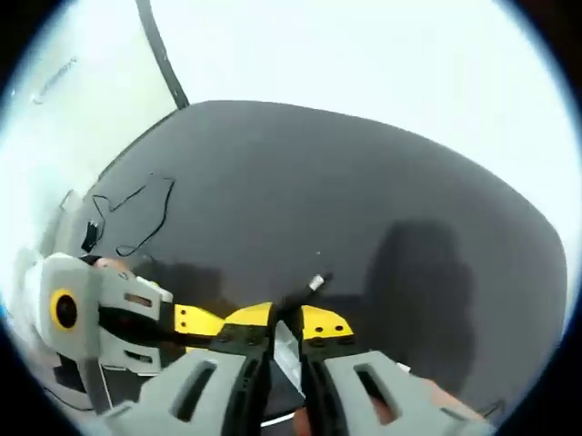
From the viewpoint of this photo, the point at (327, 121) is 261mm away.
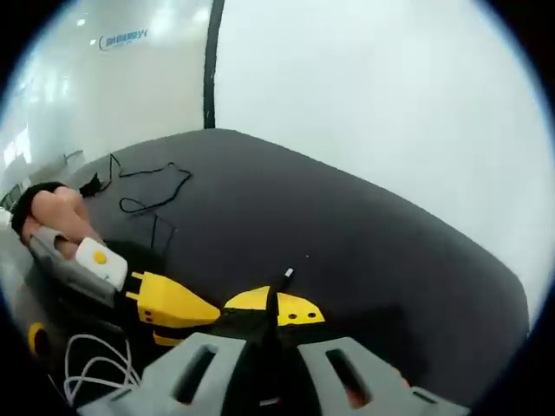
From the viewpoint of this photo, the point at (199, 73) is 618mm away.
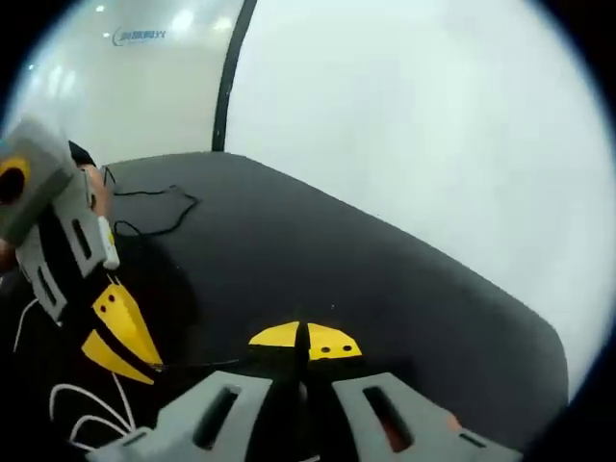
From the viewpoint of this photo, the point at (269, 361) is 66mm away.
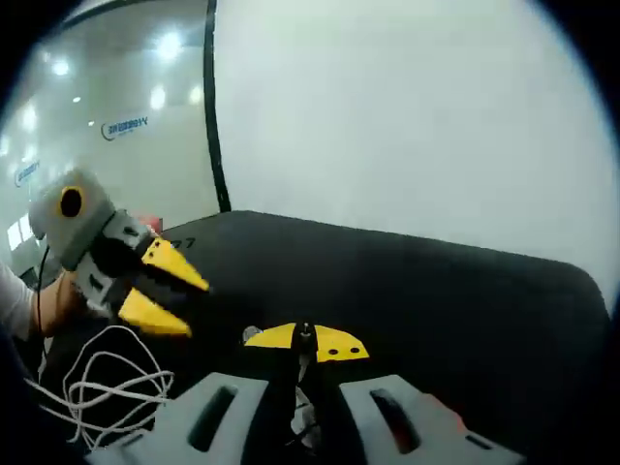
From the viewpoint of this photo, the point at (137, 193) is 642mm away.
